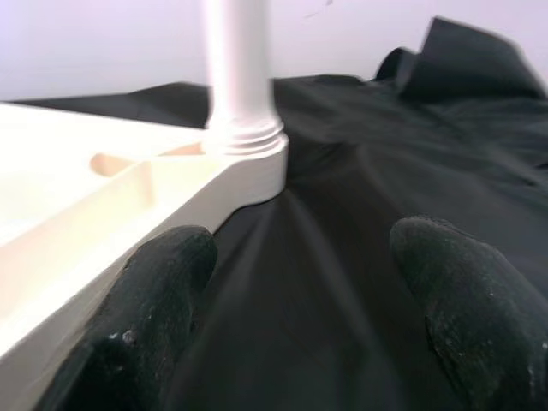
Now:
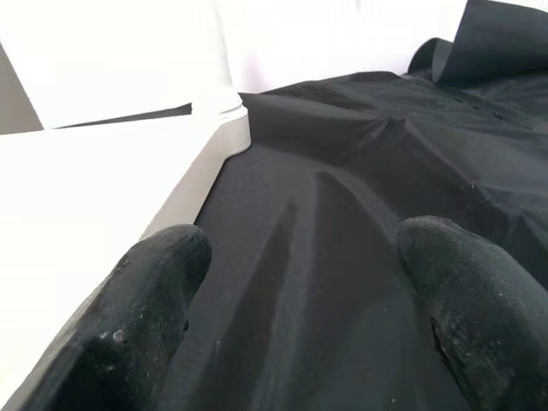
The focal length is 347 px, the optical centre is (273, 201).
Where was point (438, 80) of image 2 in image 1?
[402, 91]
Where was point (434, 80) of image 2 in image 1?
[398, 90]
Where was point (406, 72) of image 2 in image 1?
[373, 78]
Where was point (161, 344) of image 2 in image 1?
on the gripper
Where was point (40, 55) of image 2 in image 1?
out of view
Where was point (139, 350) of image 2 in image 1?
on the gripper
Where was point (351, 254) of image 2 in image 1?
[306, 269]
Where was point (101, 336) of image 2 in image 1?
on the gripper
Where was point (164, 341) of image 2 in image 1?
on the gripper
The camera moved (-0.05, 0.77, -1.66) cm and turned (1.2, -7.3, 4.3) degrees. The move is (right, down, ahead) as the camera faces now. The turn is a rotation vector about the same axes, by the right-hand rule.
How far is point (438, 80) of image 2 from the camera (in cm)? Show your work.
In image 1: (402, 91)
Lens distortion: small
Corrected for the turn = (402, 91) rotated by (-1.2, 7.3, -4.3) degrees = (445, 81)
Shift in x = 445 − 438 = 7 px, too small to triangulate
Depth ≈ 38.2 cm
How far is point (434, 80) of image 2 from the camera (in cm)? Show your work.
In image 1: (398, 90)
Lens distortion: small
Corrected for the turn = (398, 90) rotated by (-1.2, 7.3, -4.3) degrees = (440, 81)
Shift in x = 440 − 434 = 6 px, too small to triangulate
Depth ≈ 39.3 cm
